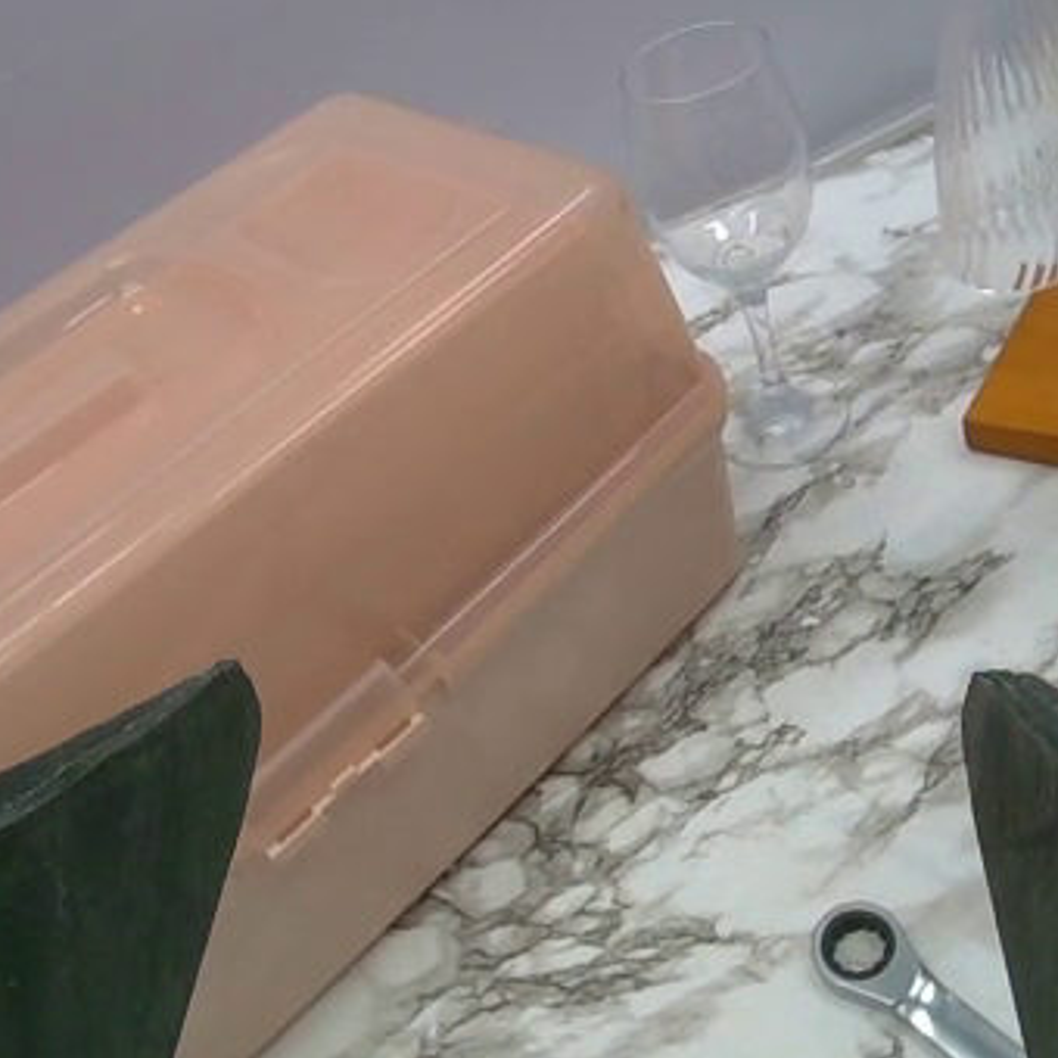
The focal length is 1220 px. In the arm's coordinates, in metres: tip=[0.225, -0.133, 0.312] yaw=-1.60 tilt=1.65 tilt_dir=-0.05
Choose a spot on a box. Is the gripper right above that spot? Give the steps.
Box: pixel (365, 427)
Going straight down, the gripper lands: below the picture
Offset right in the picture ~ -0.117 m
Offset up in the picture ~ 0.207 m
Picture right, in the arm's axes = (cos(yaw), sin(yaw)) = (cos(-1.60), sin(-1.60)) = (-0.029, -1.000)
Picture up, in the arm's axes = (-sin(yaw), cos(yaw)) = (1.000, -0.029)
Move = offset right * picture right + offset up * picture up = -0.117 * (-0.029, -1.000) + 0.207 * (1.000, -0.029) = (0.210, 0.111) m
Target = tip + move = (0.225, -0.133) + (0.210, 0.111) = (0.435, -0.022) m
Distance to move = sqrt(0.210**2 + 0.111**2) = 0.238 m
Lined up (within 0.02 m)? 0.238 >= 0.02, so no
